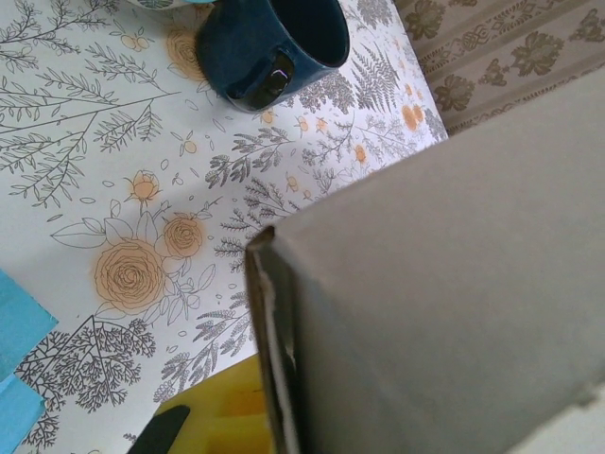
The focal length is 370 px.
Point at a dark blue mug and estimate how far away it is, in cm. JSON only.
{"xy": [261, 49], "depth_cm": 24.1}
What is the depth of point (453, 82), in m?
0.670
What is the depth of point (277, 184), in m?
0.314
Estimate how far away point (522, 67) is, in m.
0.602
